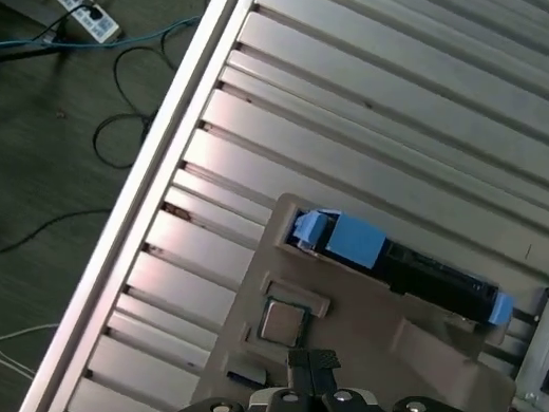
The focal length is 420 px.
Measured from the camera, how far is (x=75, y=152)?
122.1 centimetres

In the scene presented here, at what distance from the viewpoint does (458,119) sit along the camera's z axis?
384 millimetres

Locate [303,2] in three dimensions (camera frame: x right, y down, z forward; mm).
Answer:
(27, -189, 387)

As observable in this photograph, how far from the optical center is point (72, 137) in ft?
4.010

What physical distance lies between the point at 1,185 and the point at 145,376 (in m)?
1.099

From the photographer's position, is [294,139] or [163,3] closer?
[294,139]

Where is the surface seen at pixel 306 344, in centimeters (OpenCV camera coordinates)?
(2.7, 11.8, 35.6)

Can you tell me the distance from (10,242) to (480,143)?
4.145 ft

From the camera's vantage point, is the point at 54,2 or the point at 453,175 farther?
the point at 54,2

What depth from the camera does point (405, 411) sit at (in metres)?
0.108

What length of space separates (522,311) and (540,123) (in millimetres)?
175

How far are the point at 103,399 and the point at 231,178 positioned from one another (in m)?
0.223

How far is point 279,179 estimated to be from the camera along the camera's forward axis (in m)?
0.377

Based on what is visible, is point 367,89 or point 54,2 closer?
point 367,89

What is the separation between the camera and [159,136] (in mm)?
376

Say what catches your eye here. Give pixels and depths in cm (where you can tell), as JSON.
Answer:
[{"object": "floor cables", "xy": [96, 147]}, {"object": "small square processor chip", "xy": [282, 320], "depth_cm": 34.9}, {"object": "disk", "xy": [400, 265], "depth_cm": 21.8}]

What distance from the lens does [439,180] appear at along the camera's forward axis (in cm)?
38.1

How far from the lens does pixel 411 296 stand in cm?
21.8
